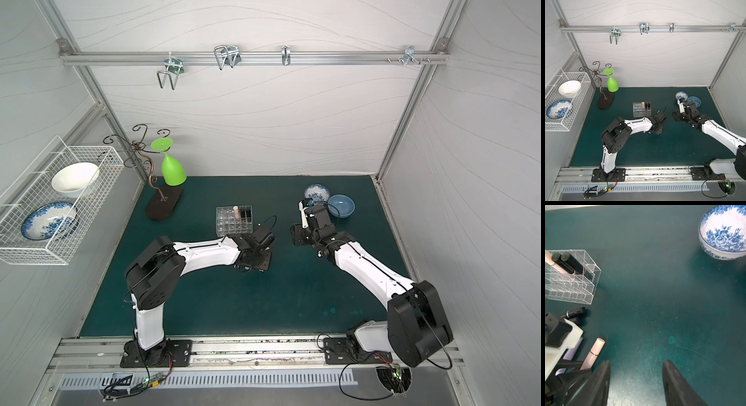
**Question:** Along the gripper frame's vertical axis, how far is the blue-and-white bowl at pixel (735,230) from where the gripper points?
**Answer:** up by 0.109 meters

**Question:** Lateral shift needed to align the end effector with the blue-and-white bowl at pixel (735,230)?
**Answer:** right by 0.218 meters

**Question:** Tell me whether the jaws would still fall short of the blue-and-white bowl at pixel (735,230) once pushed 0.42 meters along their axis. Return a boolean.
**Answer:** false

